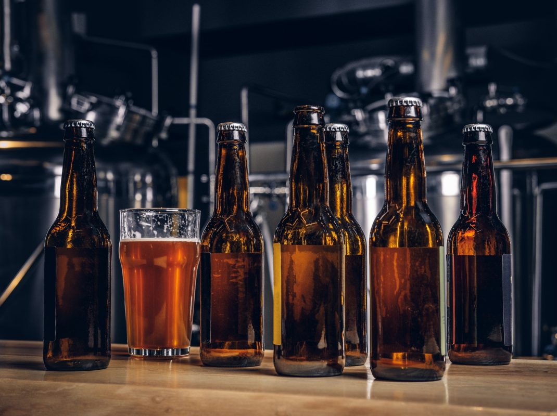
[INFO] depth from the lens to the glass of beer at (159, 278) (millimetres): 1061
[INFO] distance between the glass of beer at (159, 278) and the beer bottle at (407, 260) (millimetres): 254
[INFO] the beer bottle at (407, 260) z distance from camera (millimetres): 928
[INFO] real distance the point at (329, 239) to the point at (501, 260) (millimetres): 174
